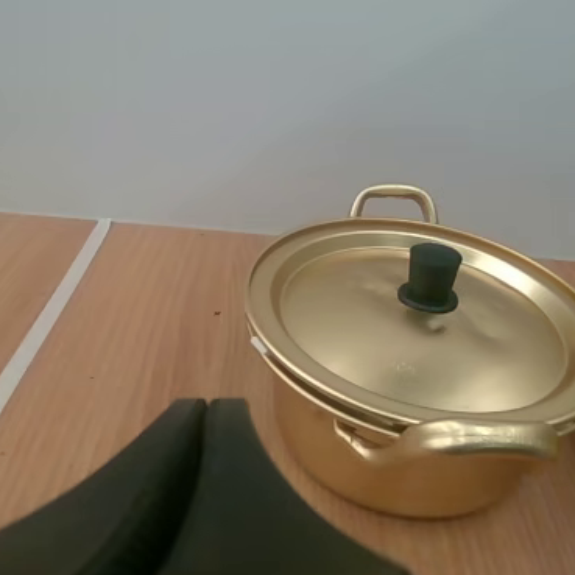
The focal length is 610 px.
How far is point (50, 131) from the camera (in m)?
0.457
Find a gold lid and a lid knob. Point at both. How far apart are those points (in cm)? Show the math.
Gold lid: pixel (524, 352), depth ~ 27.0 cm
Lid knob: pixel (433, 264), depth ~ 26.8 cm
Difference in the image plane ~ 5.7 cm
Depth difference = 27.0 - 26.8 = 0.2 cm
Distance = sqrt(difference in the image plane**2 + depth difference**2) = sqrt(5.7**2 + 0.2**2) = 5.7 cm
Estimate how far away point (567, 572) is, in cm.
25.3
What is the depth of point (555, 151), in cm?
44.7
